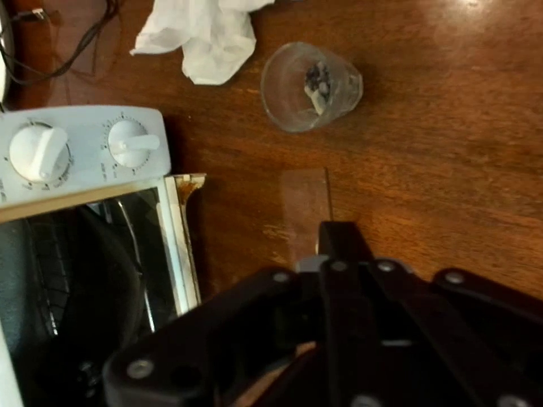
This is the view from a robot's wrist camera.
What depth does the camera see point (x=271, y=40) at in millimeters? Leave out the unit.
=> 321
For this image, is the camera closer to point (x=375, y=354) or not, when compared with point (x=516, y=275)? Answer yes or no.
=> yes
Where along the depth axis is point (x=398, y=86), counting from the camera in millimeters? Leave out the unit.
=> 272
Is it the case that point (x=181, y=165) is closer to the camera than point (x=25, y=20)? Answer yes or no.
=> yes
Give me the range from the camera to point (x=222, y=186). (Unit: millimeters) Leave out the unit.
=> 382
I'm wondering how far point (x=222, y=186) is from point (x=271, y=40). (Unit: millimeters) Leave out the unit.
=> 133
